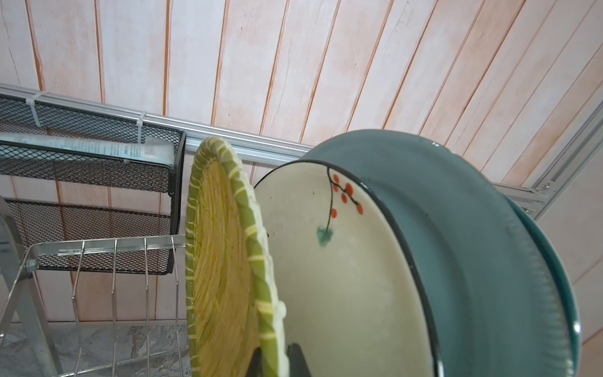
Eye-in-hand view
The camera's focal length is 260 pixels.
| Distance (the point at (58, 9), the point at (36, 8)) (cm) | 2.1 |
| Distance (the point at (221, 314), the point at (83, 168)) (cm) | 18.0 |
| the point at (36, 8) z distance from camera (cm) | 27.8 |
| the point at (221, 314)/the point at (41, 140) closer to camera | point at (221, 314) |
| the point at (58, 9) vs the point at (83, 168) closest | point at (83, 168) |
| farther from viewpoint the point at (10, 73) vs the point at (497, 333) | point at (10, 73) |
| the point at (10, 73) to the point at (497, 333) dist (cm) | 49.2 |
